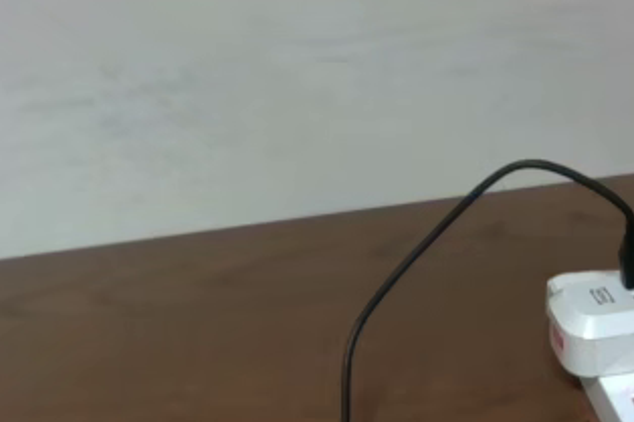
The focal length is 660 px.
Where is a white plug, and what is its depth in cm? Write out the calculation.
Position in the image: (622, 328)
Edges: (619, 273), (627, 369)
Size in pixels = sqrt((627 - 619)^2 + (369 - 273)^2) = 96 px
Actual size ≈ 5.0 cm
Distance from the camera = focal length * actual size / size in pixels = 660 * 5.0 / 96 = 34.4 cm
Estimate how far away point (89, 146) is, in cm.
59.7
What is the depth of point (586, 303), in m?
0.33
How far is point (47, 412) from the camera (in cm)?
42.4
